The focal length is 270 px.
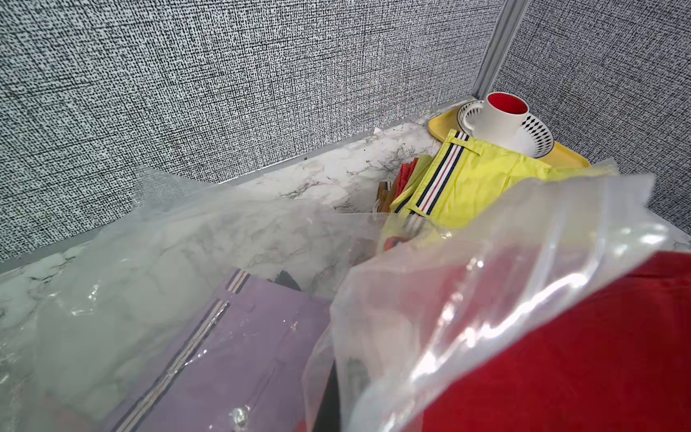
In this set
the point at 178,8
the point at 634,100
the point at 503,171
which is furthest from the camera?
the point at 634,100

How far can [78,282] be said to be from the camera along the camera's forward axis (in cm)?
35.3

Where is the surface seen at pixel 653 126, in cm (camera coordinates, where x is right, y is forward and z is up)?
(59.6, 53.0, 16.4)

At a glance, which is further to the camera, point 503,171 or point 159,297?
point 503,171

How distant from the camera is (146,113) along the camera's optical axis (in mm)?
381

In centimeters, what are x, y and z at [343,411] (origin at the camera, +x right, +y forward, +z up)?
(0.0, 6.2, -4.2)

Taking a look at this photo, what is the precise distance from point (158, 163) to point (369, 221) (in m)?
0.353

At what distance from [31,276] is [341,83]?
54.9cm

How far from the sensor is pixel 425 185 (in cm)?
37.0

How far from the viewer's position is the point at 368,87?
57.6cm

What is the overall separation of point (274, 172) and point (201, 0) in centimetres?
24.9

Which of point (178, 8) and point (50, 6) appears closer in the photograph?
point (50, 6)

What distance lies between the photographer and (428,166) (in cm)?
42.0

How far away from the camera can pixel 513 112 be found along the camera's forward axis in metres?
0.575

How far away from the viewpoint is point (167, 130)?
0.409 metres

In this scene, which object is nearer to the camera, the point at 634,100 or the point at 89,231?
the point at 89,231

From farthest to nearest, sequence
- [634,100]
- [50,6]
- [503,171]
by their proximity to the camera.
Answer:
[634,100]
[503,171]
[50,6]

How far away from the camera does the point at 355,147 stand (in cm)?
57.0

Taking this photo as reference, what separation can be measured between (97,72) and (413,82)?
1.889ft

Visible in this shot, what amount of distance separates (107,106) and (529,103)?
87.7 cm

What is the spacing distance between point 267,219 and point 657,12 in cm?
75.7

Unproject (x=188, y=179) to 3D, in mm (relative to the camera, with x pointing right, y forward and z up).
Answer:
(-266, 456, 58)

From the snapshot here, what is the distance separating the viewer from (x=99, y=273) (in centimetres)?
36.2
